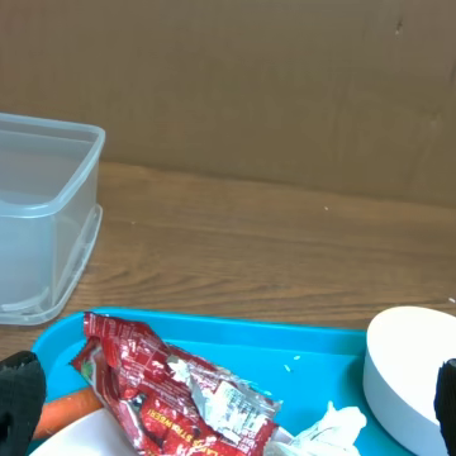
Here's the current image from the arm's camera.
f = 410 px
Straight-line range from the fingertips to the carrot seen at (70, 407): 176 mm.
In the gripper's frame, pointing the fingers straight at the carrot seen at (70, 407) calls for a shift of 95 mm left and 118 mm down.
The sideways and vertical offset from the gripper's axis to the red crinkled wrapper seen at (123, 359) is 64 mm left and 90 mm down.
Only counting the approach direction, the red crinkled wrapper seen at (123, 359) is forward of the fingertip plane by 99 mm.
